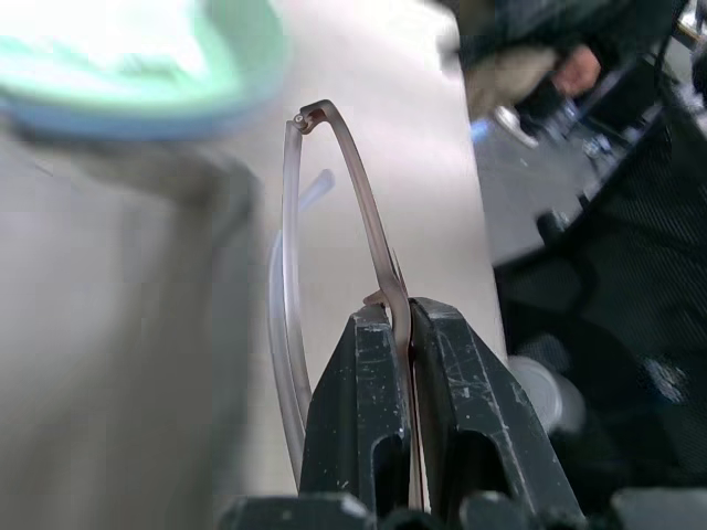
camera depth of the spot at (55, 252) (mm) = 144
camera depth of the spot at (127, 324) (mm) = 141
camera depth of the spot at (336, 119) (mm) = 157
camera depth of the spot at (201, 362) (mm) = 144
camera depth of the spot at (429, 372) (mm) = 73
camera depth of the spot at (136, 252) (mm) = 155
